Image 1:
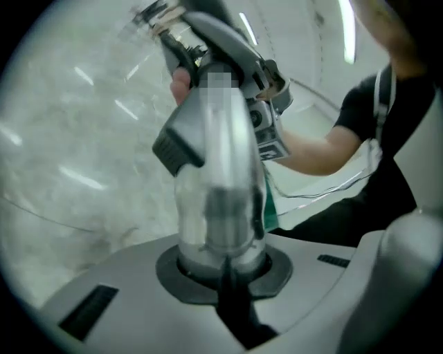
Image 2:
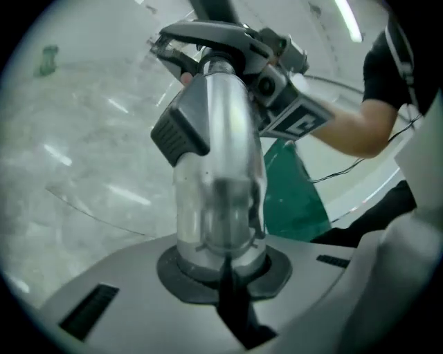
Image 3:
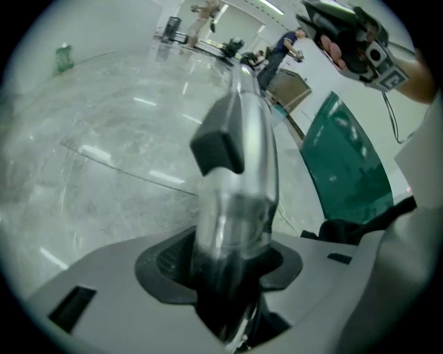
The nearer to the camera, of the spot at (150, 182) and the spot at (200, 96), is the spot at (150, 182).
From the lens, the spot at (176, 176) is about 19 centimeters away.
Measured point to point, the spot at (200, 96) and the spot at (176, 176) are 39 centimeters apart.
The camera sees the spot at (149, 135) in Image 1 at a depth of 50 centimeters.
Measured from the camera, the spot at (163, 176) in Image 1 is 51 centimeters away.
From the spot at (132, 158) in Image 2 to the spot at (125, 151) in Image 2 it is 4 centimeters.
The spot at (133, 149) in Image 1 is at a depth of 38 centimeters.
